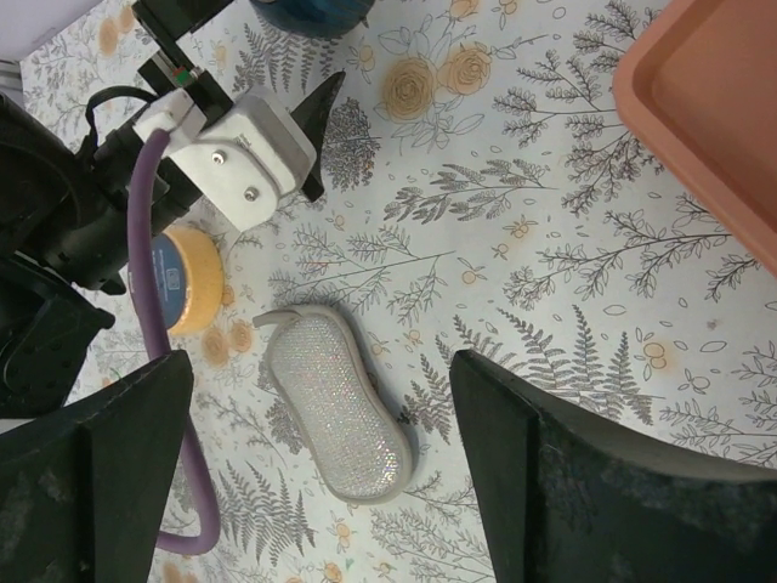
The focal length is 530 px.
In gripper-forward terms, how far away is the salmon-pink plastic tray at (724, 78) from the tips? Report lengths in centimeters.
13 centimeters.

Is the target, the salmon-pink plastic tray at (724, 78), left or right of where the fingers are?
Right.

